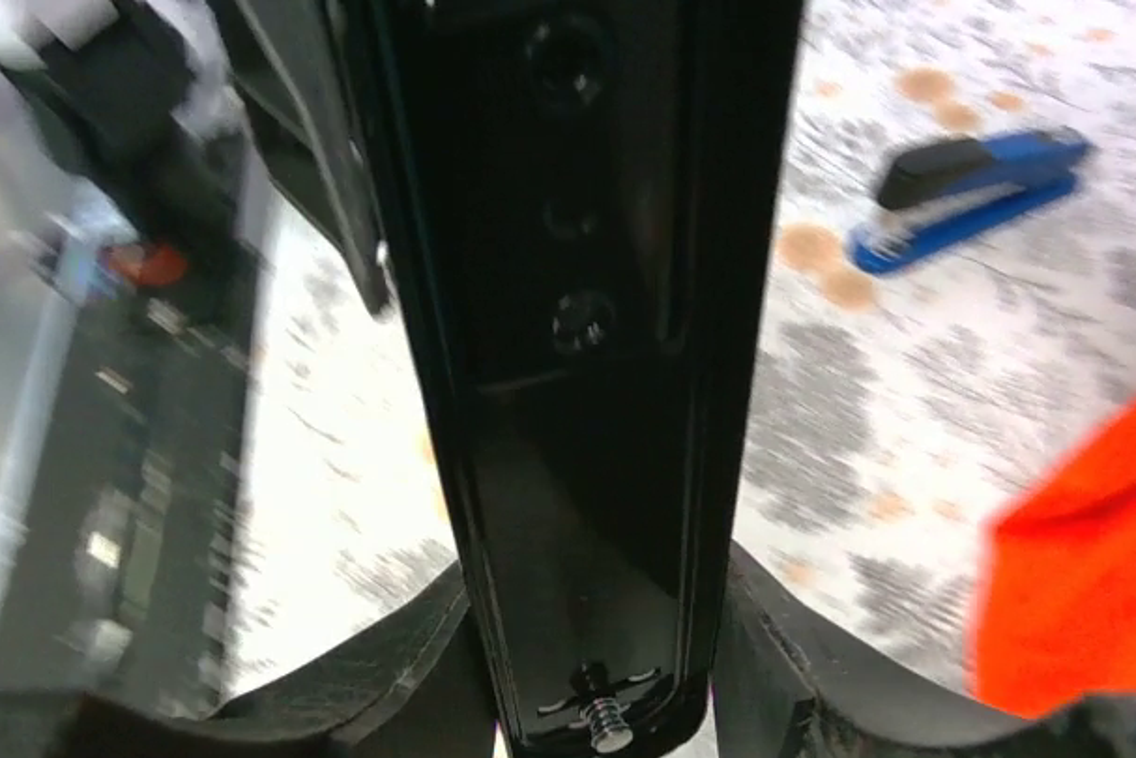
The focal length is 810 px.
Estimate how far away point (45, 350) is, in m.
0.491
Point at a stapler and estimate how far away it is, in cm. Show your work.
Pixel: (962, 186)
Opposite edges: (855, 230), (1079, 133)
Apparent size = √((1079 − 855)² + (230 − 133)²) = 244 px
Physical size ≈ 13.5 cm
Depth = focal length × physical size / apparent size = 810 × 13.5 / 244 = 44.8 cm
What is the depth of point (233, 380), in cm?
46.5
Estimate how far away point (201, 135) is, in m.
0.563
